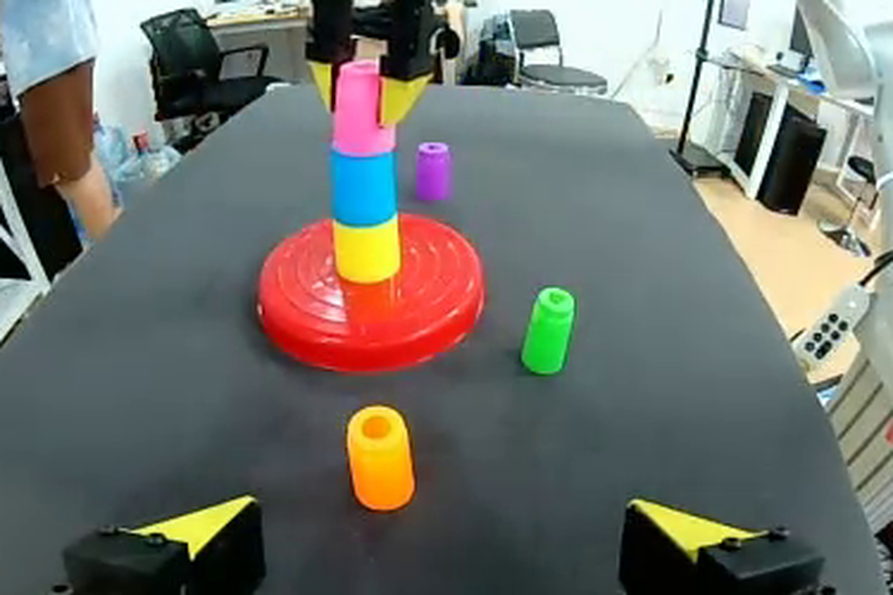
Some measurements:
Q1. If the purple cylinder at pixel column 434, row 170 were picked up and set down right beside the pink cylinder at pixel column 356, row 117, would it have moved mostly away from the camera or toward the camera?
A1. toward the camera

Q2. A person faces the camera. To push the green cylinder at pixel column 546, row 343 toward the pink cylinder at pixel column 356, row 117, which way should they slide it, their left or right?
A2. right

Q3. Measuring in pixels up from the bottom edge of the photo, is the orange cylinder at pixel column 377, row 431 at a lesser height than the purple cylinder at pixel column 434, row 170?
A3. yes

Q4. Starting at the green cylinder at pixel column 546, row 343 and applying the offset to the orange cylinder at pixel column 377, row 431 twice, on which side of the orange cylinder at pixel column 377, row 431 do you land, right or left?
A4. left

